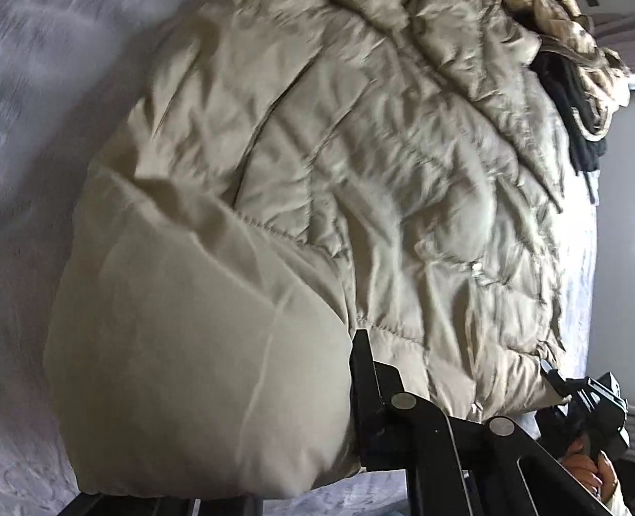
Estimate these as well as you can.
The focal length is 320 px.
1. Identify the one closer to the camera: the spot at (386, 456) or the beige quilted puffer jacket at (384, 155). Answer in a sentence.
Of the two, the spot at (386, 456) and the beige quilted puffer jacket at (384, 155), the one nearest the camera is the spot at (386, 456).
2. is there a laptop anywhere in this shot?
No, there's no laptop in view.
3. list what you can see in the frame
A beige puffy quilted garment, a pale fabric cover, black gripper parts, a hand at the lower right, and some dark cloth near the top right.
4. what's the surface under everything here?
It's a pale lavender-grey fabric cover, likely on a bed.
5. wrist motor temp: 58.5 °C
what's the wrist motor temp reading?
58.5 °C
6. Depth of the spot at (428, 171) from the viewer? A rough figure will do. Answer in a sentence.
The spot at (428, 171) has a depth from the camera of 200 mm.
